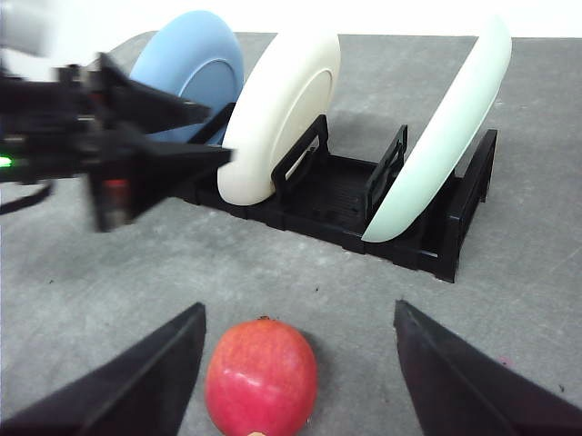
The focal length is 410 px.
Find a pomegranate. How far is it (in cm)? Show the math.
Location: (261, 376)
Endpoints: (206, 376), (317, 376)
Apparent size = 317 - 206 = 111 px
True size ~ 7.4 cm
Depth = focal length * true size / apparent size = 410 * 7.4 / 111 = 27.3 cm
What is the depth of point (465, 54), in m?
0.617
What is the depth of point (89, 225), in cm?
51.0
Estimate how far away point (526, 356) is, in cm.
30.0
